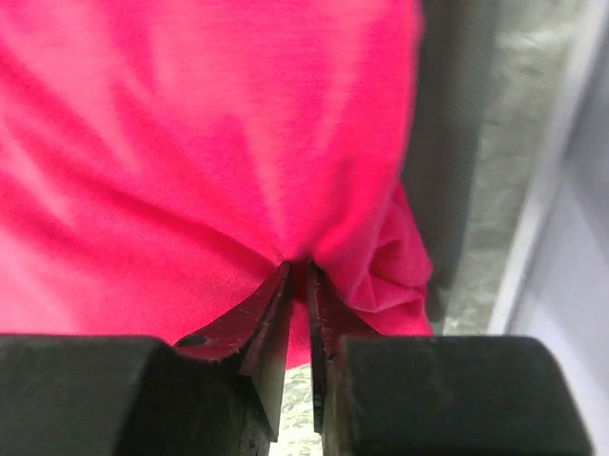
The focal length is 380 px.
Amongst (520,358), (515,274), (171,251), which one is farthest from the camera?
(515,274)

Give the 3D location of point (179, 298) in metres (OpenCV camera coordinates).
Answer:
(-0.055, 0.030, 0.154)

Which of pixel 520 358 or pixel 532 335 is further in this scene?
pixel 532 335

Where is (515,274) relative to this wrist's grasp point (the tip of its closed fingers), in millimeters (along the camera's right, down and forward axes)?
(97, 3, 18)

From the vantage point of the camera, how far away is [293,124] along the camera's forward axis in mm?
128

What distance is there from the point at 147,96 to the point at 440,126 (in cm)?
10.5

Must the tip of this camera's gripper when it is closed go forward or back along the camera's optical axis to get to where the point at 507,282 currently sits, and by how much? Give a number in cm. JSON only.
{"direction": "forward", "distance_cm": 2.0}

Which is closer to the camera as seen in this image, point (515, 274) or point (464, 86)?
point (464, 86)

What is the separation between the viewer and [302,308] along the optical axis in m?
0.145

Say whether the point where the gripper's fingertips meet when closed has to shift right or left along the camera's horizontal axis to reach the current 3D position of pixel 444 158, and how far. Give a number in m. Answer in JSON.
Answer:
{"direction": "right", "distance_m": 0.056}

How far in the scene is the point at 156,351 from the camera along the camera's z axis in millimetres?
37

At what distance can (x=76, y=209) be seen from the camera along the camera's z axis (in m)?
0.142

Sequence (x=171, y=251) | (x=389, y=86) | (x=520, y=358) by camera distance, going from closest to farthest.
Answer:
(x=520, y=358)
(x=389, y=86)
(x=171, y=251)

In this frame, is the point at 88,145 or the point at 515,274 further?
the point at 515,274

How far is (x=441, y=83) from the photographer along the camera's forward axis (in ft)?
0.426

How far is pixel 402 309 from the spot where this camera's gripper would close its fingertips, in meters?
0.047

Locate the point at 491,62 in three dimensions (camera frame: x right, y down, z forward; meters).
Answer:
(0.061, -0.056, 0.125)

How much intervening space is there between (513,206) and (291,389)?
0.155 metres

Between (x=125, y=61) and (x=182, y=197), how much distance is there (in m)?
0.049

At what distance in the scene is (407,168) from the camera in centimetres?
14.6

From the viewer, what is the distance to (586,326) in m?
0.139

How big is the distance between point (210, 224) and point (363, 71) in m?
0.078

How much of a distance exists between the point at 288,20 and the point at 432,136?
0.065 metres

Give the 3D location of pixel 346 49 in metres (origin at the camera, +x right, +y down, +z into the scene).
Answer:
(0.011, -0.056, 0.118)

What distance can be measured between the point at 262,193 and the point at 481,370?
0.111 m

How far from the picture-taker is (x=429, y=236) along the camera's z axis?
0.523 ft

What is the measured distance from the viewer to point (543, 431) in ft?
0.095
